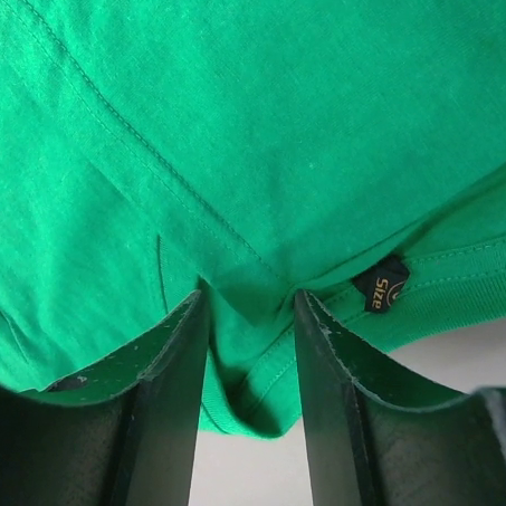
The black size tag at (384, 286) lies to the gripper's right.
